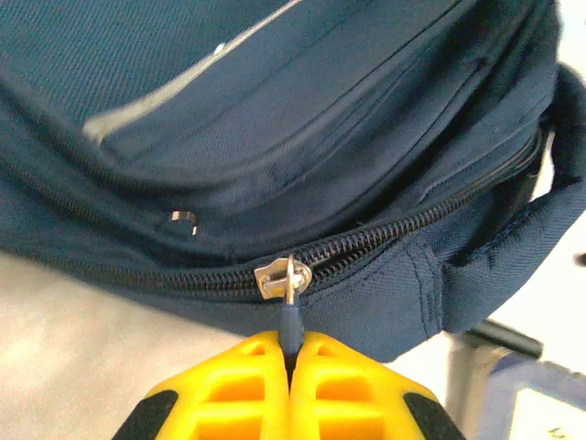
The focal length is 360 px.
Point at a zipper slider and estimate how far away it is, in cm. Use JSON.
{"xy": [273, 277], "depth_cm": 8.3}
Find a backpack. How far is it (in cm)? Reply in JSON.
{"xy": [189, 144], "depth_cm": 12.3}
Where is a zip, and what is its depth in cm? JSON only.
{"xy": [346, 247], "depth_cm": 9.5}
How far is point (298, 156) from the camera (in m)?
0.123
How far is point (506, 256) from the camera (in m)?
0.108
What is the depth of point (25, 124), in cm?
13.1
